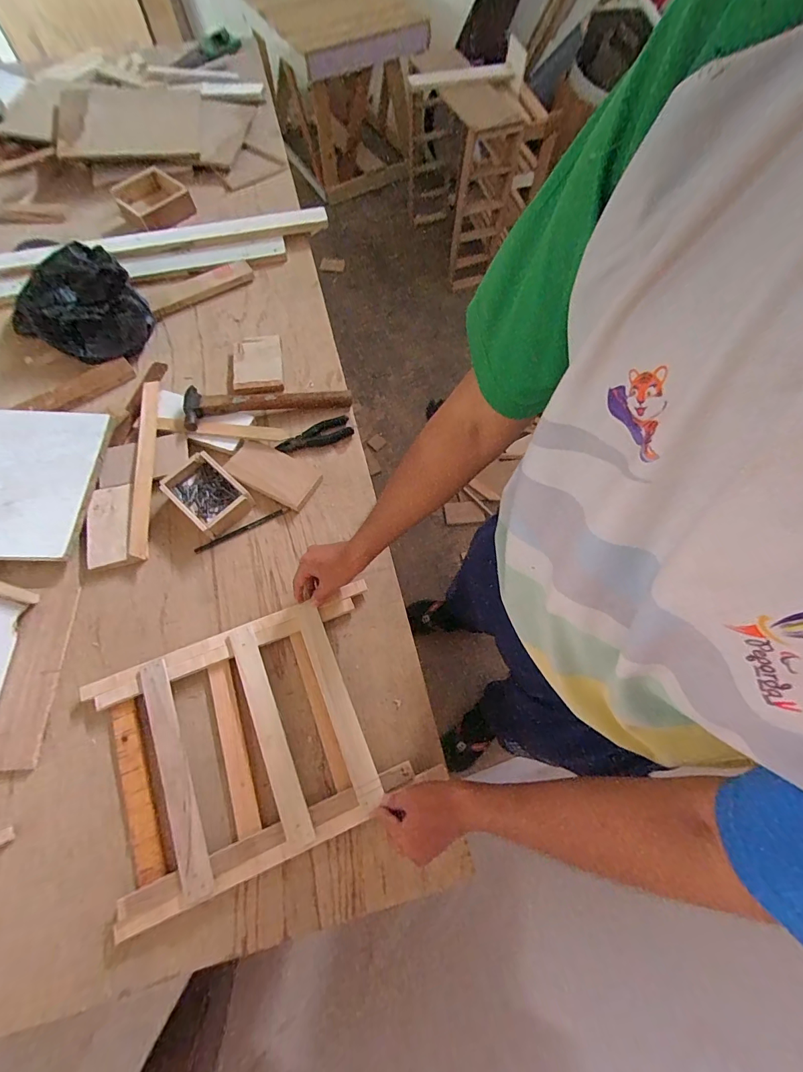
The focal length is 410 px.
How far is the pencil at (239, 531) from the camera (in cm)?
69.3
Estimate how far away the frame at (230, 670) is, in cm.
56.6
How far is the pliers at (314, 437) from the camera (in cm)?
76.2
